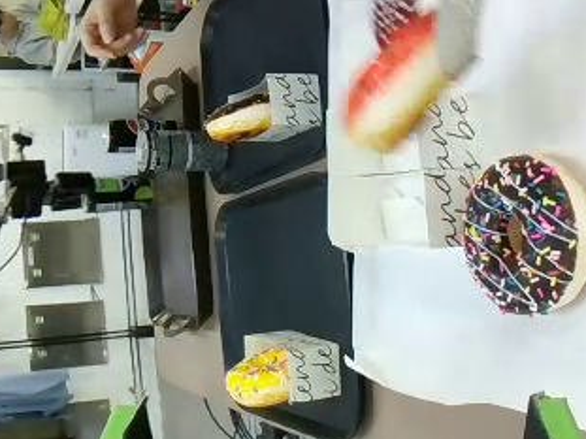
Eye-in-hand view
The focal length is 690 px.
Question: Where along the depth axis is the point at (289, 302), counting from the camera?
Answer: 699 millimeters.

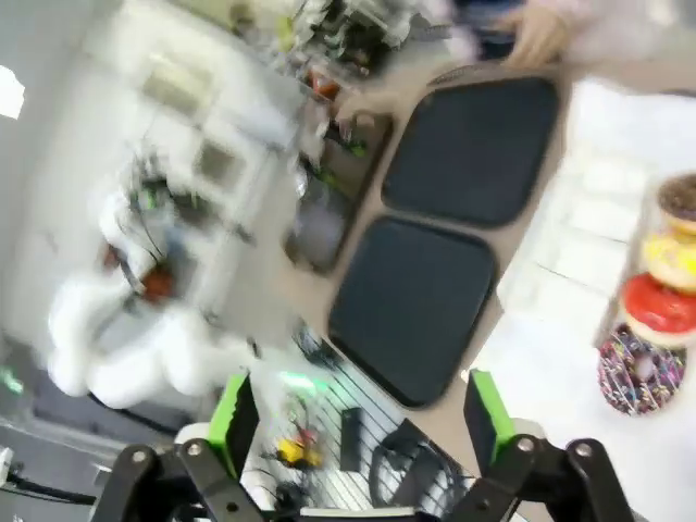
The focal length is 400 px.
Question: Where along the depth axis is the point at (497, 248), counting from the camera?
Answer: 451 millimeters.

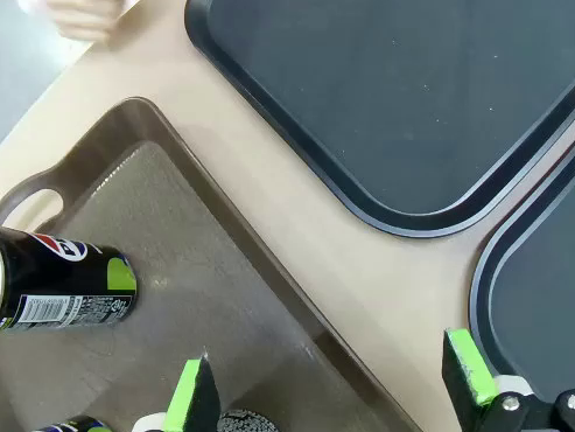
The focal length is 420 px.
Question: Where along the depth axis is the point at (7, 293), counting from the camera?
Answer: 154 millimeters.

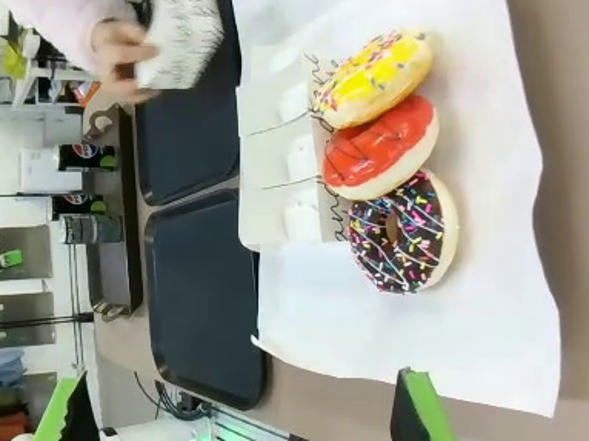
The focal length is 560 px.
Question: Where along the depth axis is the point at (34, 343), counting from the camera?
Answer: 3400 millimeters.

